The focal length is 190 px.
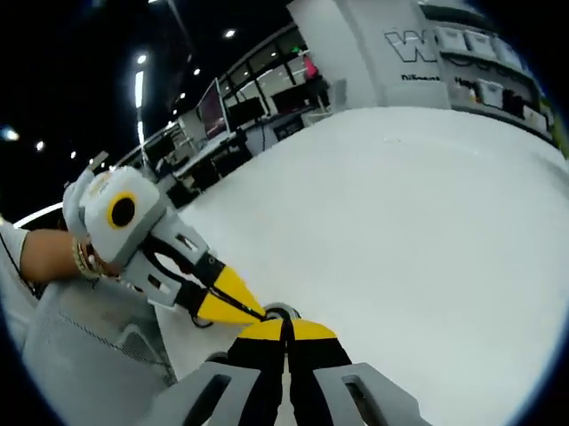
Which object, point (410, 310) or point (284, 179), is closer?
point (410, 310)

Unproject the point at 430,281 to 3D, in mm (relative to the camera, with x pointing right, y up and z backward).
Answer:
(125, -50, -123)

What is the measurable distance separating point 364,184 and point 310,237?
0.423 ft

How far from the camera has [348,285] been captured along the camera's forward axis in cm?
16.0

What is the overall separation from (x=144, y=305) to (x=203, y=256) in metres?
0.236

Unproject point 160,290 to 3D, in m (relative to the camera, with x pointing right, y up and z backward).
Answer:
(-0.103, -0.054, -0.121)

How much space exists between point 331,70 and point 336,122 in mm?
1529

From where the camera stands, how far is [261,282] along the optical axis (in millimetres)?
203

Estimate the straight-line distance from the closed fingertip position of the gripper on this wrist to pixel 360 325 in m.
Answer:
0.058

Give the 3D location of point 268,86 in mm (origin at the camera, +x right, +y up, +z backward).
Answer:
(-362, 2746, -2991)

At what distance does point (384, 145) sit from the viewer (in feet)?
1.177

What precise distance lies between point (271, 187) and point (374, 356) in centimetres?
35.2

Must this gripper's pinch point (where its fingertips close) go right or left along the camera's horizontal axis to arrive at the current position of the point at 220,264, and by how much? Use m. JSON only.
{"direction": "left", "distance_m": 0.059}

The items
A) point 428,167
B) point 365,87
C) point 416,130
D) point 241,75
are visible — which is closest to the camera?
point 428,167

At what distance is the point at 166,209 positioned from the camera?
0.148 meters

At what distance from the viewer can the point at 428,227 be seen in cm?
16.3

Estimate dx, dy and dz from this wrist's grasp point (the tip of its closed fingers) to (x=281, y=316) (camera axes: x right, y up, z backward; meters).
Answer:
(-0.009, -0.014, -0.016)

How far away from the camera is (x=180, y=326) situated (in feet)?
0.624

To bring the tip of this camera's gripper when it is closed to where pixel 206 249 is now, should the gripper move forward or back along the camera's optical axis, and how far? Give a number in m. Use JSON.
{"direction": "forward", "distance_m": 0.023}

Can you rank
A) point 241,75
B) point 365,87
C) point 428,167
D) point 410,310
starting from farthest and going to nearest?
point 241,75, point 365,87, point 428,167, point 410,310

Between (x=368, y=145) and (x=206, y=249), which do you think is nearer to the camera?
(x=206, y=249)

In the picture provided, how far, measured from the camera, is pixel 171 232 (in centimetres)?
14.3

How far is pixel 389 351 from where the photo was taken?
100mm

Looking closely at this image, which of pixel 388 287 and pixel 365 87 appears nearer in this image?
pixel 388 287

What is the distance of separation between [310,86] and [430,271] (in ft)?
8.080

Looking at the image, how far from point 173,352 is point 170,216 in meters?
0.168

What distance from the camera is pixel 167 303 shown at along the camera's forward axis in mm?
118
